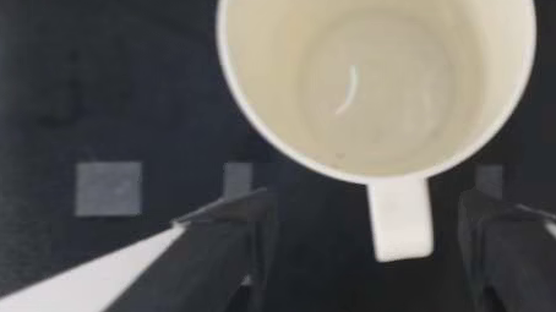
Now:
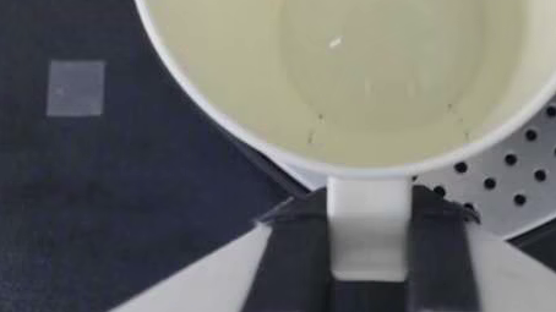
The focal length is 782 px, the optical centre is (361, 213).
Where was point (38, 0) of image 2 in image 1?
out of view
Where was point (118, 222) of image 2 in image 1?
out of view
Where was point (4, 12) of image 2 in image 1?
out of view
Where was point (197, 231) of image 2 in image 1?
out of view
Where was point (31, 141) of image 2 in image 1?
out of view
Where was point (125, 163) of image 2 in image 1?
out of view
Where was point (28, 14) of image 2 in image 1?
out of view
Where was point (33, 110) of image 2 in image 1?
out of view
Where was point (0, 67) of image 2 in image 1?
out of view
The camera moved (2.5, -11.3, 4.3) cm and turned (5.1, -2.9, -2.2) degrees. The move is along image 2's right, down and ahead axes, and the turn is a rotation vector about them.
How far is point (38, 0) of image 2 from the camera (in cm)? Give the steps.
Match in image 1: out of view, so can't triangulate
Depth by eye ≈ 26.1 cm
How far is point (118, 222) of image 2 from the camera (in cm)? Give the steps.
Match in image 1: out of view, so can't triangulate
Depth by eye ≈ 25.1 cm
